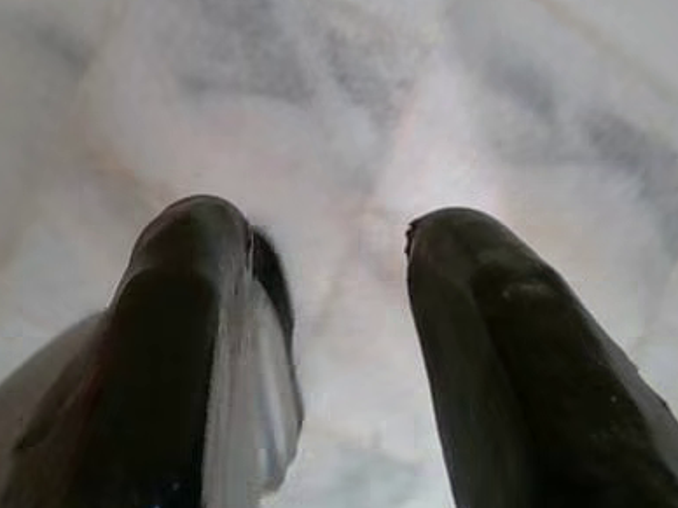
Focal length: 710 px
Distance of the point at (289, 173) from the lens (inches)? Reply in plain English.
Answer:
Somewhere near 24 inches.
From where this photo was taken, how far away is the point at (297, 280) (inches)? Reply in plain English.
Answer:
25 inches.
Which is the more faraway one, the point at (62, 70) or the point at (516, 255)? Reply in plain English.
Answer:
Looks like the point at (62, 70).
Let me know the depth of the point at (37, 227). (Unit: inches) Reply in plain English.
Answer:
I'd estimate 24 inches.
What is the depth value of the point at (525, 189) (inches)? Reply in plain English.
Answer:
Maybe 25 inches.
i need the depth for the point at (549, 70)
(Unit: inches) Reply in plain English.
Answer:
Its depth is about 24 inches.
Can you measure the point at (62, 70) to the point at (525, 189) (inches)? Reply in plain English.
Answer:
~16 inches
